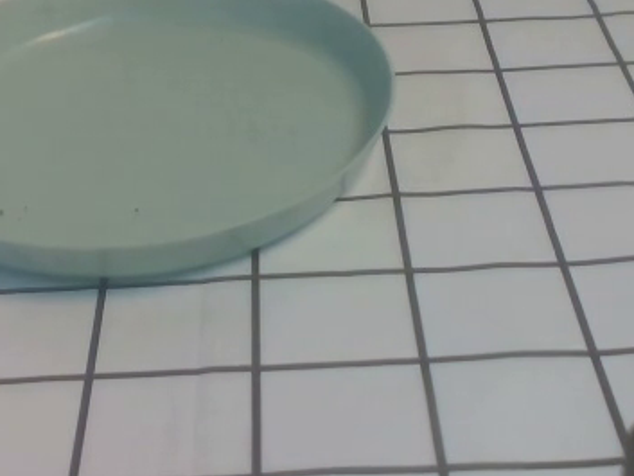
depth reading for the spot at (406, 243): 372 mm
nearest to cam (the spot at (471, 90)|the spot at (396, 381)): the spot at (396, 381)
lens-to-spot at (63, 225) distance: 378 mm
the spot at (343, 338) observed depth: 336 mm
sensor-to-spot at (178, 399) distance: 317 mm
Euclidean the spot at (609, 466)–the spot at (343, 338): 87 mm
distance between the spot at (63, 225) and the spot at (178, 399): 93 mm
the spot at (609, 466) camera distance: 297 mm
